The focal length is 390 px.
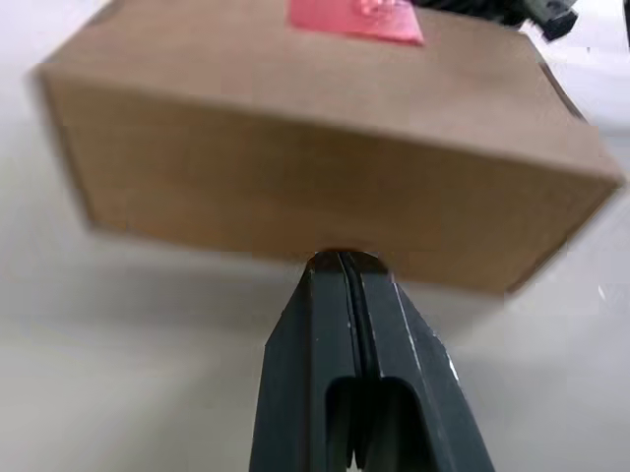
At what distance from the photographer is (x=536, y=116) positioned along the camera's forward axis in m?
0.094

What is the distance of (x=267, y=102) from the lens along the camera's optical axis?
73 mm

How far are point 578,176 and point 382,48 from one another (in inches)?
2.30

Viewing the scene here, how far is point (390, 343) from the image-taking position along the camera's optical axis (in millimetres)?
60

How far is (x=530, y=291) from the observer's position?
0.383 ft

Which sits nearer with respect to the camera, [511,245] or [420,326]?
[420,326]

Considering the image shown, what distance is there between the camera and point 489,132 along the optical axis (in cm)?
8.3

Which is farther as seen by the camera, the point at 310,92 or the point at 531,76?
the point at 531,76

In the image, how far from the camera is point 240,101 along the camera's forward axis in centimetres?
7.2

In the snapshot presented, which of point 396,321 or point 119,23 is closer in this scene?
point 396,321

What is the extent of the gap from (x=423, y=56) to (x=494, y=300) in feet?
0.238

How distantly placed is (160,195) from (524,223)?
0.086 meters

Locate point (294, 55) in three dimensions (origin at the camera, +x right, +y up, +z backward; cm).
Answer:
(-0.5, 4.3, -9.1)

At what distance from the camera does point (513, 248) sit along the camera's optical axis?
99 mm

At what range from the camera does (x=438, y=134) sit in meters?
0.079

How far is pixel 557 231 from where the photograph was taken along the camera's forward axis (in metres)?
0.095

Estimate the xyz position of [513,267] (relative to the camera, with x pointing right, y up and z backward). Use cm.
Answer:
(5.4, -0.8, -10.5)

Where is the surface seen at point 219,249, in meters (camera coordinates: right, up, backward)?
(-0.025, -0.003, -0.103)

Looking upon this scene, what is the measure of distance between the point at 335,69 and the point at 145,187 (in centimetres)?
5.1

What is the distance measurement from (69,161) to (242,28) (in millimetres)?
54

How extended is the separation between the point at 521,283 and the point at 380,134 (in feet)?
0.233
